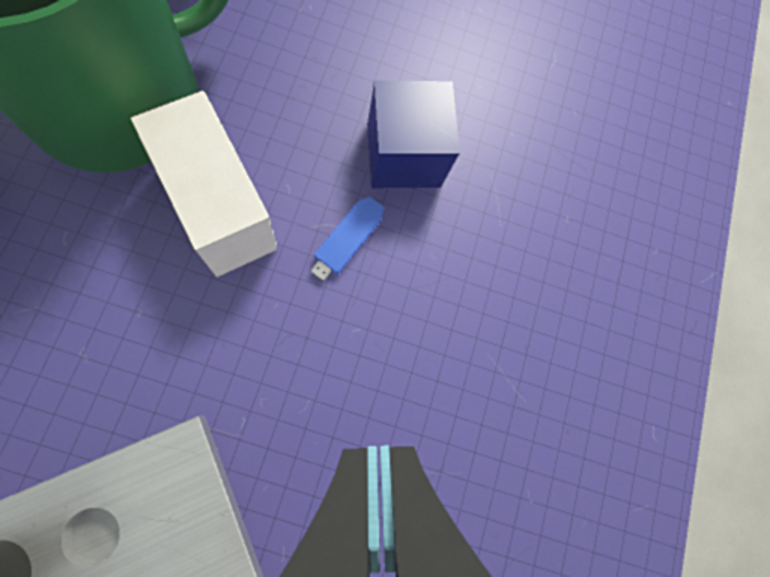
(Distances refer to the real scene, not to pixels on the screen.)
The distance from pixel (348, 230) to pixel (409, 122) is 58 mm.
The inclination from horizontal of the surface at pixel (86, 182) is 0 degrees.
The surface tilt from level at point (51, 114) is 90 degrees.
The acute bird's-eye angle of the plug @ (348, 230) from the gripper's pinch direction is 52 degrees.
